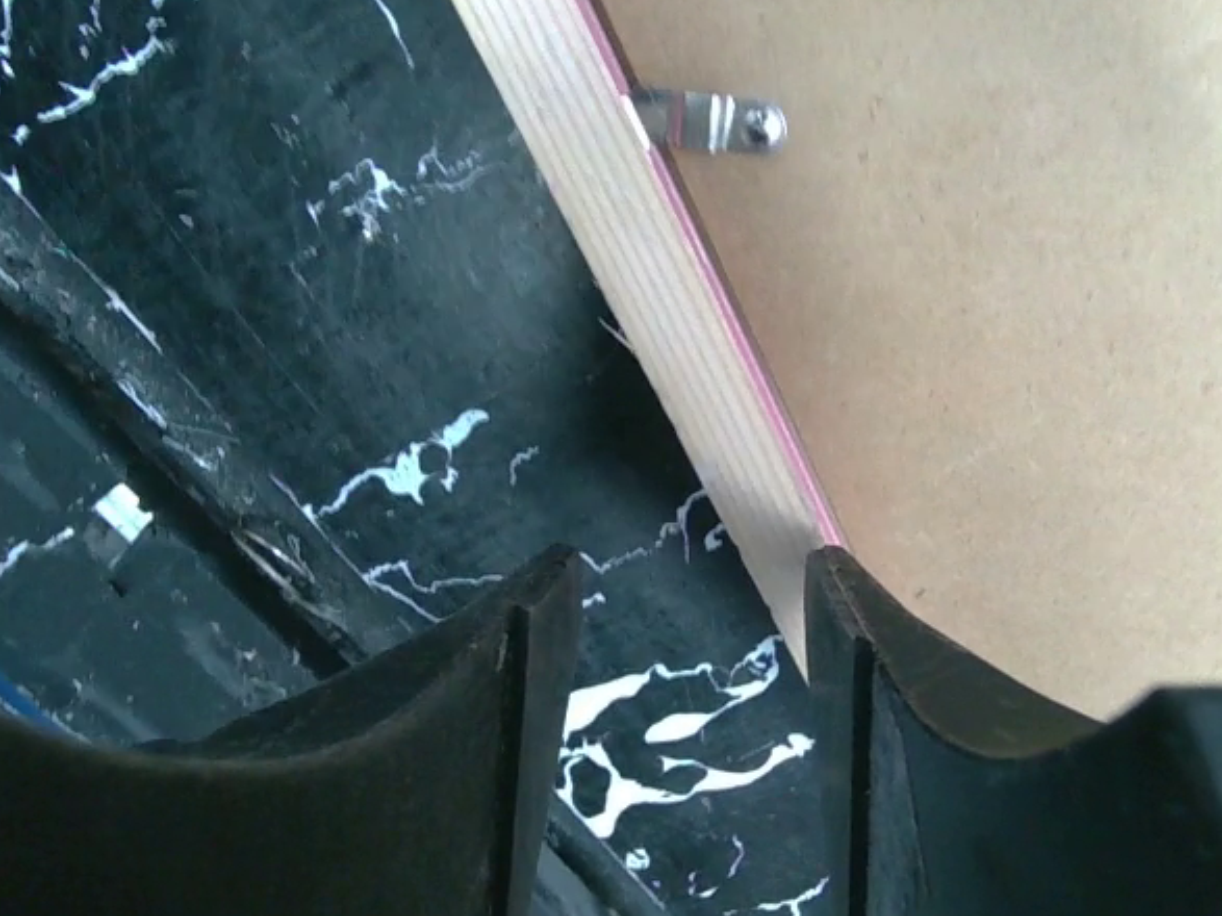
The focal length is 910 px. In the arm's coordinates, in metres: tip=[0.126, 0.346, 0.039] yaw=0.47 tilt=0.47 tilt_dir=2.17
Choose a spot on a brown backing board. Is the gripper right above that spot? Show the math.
Brown backing board: at (1164, 244)
Spot straight below the gripper: (700, 496)
Gap right in the image ≈ 0.076 m
Gap up in the image ≈ 0.050 m
Image right, in the arm's axes = (cos(yaw), sin(yaw)) = (cos(0.47), sin(0.47)) = (0.892, 0.453)
Image up, in the arm's axes = (-sin(yaw), cos(yaw)) = (-0.453, 0.892)
Move = gap right * image right + gap up * image up = 0.076 * (0.892, 0.453) + 0.050 * (-0.453, 0.892) = (0.045, 0.079) m
Target = tip + move = (0.126, 0.346) + (0.045, 0.079) = (0.171, 0.425) m
Length of the move = sqrt(0.045^2 + 0.079^2) = 0.091 m
Lined up (within 0.02 m)? 0.091 >= 0.02, so no
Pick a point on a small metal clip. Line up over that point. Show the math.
Small metal clip: at (710, 123)
Spot straight below the gripper: (700, 496)
Gap right in the image ≈ 0.004 m
Gap up in the image ≈ 0.068 m
Image right, in the arm's axes = (cos(yaw), sin(yaw)) = (cos(0.47), sin(0.47)) = (0.892, 0.453)
Image up, in the arm's axes = (-sin(yaw), cos(yaw)) = (-0.453, 0.892)
Move = gap right * image right + gap up * image up = 0.004 * (0.892, 0.453) + 0.068 * (-0.453, 0.892) = (-0.027, 0.062) m
Target = tip + move = (0.126, 0.346) + (-0.027, 0.062) = (0.099, 0.408) m
Length of the move = sqrt((-0.027)^2 + 0.062^2) = 0.068 m
Lined up before the move (within 0.02 m)? 0.068 >= 0.02, so no
